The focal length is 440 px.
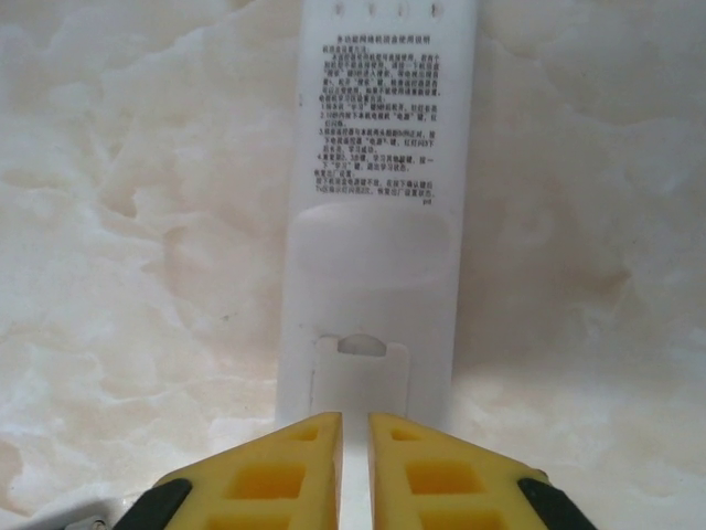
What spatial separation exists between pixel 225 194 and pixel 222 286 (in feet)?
0.096

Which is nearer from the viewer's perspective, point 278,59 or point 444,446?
point 444,446

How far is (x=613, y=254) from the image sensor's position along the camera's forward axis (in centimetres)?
12.5

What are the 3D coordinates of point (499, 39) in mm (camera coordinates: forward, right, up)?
(127, 43, 68)

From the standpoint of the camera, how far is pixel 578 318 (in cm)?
12.7

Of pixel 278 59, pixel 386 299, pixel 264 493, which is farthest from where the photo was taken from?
pixel 278 59

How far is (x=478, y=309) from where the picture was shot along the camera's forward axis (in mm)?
130

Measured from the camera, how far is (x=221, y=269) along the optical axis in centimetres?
13.9

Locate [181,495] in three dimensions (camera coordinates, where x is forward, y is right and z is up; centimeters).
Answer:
(6.0, -2.4, -3.1)

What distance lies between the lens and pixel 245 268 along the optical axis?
138 millimetres

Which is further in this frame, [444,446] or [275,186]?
[275,186]

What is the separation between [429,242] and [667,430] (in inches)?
3.54

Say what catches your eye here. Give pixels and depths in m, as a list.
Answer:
- remote (377, 221): 0.114 m

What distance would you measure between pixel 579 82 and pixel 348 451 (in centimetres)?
12.4

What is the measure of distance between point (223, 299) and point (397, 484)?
9.3 centimetres

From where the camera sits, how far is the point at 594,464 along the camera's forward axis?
12.7cm

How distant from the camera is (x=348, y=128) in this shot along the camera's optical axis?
0.115m

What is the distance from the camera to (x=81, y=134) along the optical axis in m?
0.144
